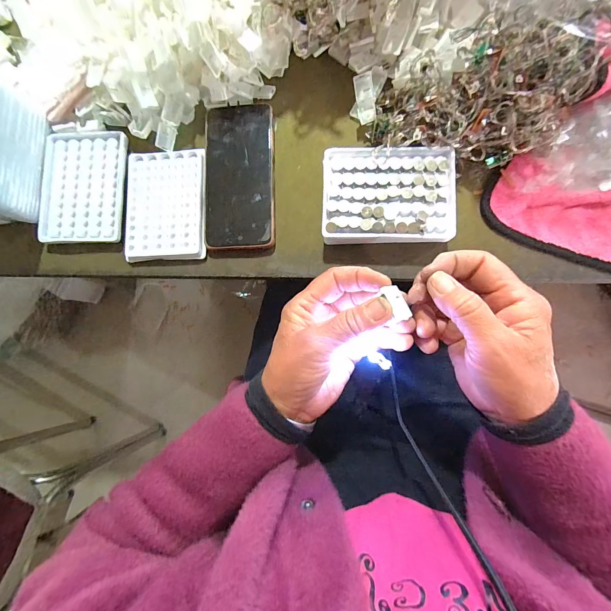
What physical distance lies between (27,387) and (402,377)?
4.359 ft

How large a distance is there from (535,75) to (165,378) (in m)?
1.176

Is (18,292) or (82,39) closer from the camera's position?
(82,39)

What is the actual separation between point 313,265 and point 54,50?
385mm

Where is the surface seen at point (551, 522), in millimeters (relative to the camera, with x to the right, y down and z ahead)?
(184, 162, 235)

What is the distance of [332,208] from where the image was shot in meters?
0.316

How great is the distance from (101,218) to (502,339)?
40.8cm

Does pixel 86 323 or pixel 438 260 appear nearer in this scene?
pixel 438 260

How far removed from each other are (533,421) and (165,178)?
407 millimetres

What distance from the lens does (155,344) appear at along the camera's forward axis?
3.675 ft

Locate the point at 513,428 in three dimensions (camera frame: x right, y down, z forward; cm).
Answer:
(14.5, 8.6, 21.9)

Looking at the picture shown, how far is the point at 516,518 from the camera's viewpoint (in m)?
0.266

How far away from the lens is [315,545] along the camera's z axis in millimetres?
211

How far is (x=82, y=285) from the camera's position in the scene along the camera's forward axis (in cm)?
104.8

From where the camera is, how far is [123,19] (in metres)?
0.313

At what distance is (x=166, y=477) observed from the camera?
10.04 inches

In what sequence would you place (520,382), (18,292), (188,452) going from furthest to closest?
(18,292)
(188,452)
(520,382)

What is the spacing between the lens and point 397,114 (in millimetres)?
316

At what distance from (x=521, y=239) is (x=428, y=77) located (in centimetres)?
18.5

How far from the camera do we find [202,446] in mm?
255

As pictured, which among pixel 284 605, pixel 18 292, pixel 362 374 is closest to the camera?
pixel 284 605

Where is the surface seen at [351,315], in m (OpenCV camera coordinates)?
(0.033, 0.007, 0.228)

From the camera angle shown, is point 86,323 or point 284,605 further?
point 86,323
